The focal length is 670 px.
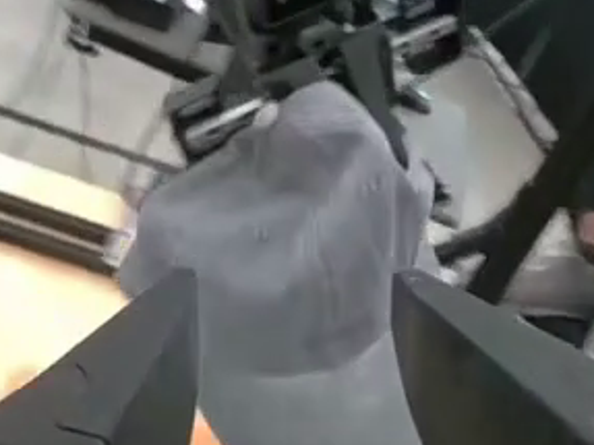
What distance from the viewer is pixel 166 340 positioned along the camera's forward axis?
3.14 inches

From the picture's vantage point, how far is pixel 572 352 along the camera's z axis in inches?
3.07

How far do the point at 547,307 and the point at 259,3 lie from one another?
5.081 feet

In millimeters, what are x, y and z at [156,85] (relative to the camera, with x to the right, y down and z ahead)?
(-737, -711, 3397)

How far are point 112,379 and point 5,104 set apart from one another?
2993mm

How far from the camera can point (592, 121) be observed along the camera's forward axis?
70.3 centimetres

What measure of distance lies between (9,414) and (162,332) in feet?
0.077

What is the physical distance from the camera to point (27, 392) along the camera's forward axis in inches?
2.58

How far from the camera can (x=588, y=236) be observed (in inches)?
66.41

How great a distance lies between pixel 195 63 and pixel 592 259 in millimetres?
1099

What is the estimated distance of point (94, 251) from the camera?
2.750 ft

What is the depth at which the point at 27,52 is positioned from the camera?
317.2cm

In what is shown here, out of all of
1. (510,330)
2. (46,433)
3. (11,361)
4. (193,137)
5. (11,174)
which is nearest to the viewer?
(46,433)

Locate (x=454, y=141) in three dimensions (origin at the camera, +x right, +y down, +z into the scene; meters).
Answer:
(0.321, -0.170, 1.424)

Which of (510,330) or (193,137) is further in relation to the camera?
(193,137)

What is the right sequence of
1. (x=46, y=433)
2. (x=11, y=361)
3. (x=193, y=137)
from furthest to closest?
(x=11, y=361) > (x=193, y=137) > (x=46, y=433)

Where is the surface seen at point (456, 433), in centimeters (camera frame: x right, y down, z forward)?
(1.9, 2.6, 8.7)

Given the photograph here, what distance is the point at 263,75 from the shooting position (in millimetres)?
363

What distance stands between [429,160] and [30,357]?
839mm

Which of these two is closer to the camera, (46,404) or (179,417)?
(46,404)

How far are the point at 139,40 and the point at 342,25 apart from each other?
2.809ft

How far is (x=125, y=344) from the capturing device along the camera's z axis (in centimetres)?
7.7

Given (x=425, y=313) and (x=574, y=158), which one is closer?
(x=425, y=313)
